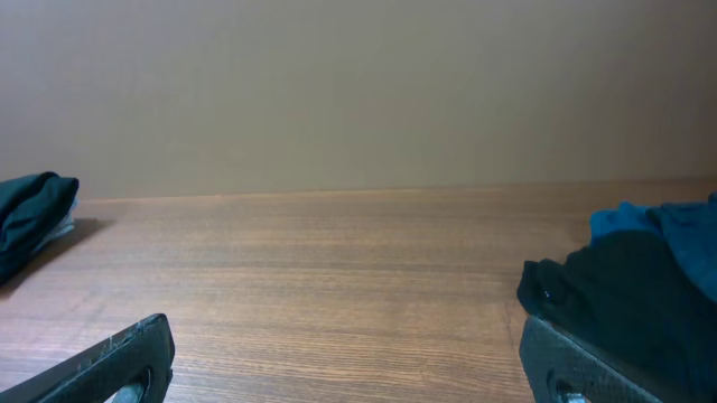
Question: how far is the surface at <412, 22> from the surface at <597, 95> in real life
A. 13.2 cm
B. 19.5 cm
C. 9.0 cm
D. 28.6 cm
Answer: D. 28.6 cm

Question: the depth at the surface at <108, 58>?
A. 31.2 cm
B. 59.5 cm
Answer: B. 59.5 cm

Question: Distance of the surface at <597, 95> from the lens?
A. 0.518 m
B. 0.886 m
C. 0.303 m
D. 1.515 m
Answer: A. 0.518 m

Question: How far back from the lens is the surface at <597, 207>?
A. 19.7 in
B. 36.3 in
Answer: A. 19.7 in

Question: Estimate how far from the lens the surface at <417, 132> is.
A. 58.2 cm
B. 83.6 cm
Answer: A. 58.2 cm

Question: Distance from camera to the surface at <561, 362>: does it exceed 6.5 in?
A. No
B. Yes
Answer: A. No

